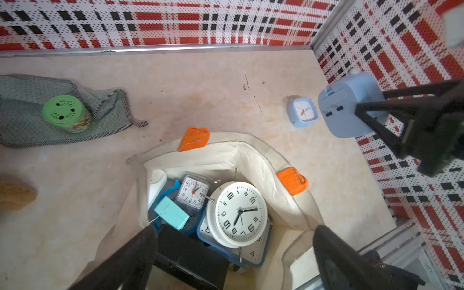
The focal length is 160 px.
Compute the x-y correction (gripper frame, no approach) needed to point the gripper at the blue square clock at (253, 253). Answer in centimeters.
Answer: It's 3.9 centimeters right and 24.4 centimeters down.
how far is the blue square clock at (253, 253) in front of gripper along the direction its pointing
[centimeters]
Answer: Around 13.5 centimeters forward.
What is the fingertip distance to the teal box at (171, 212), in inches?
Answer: Approximately 10.0 inches.
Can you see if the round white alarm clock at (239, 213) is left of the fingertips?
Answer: no
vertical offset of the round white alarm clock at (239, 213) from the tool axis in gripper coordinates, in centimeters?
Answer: It's 15.8 centimeters down.
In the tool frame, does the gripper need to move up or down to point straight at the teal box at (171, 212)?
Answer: Shift down.
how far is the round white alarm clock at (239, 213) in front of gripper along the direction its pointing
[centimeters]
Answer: Around 15.3 centimeters forward.
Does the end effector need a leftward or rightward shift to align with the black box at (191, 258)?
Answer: Left, judging by the image.
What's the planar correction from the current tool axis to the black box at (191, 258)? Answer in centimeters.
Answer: Shift 7.4 centimeters left and 20.3 centimeters down.
